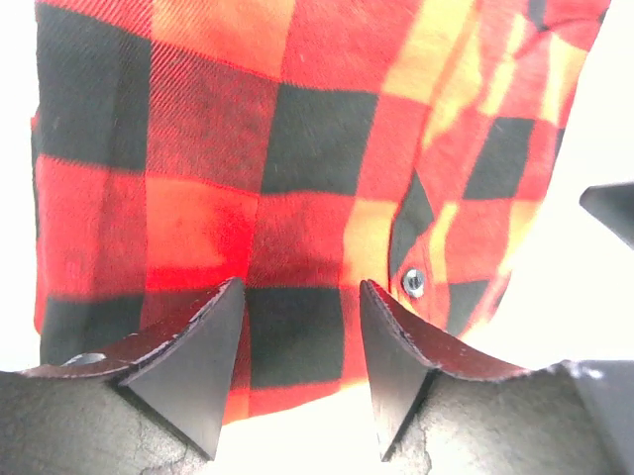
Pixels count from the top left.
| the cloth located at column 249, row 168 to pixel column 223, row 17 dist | 2.0 inches |
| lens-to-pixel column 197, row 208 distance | 5.6 inches |
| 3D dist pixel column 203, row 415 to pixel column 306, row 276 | 3.1 inches |
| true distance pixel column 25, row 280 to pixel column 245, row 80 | 4.1 inches |
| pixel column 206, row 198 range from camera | 5.6 inches |
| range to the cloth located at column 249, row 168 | 5.8 inches |
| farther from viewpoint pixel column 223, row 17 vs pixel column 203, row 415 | pixel column 223, row 17 |
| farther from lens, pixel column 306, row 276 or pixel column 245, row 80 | pixel column 306, row 276 |
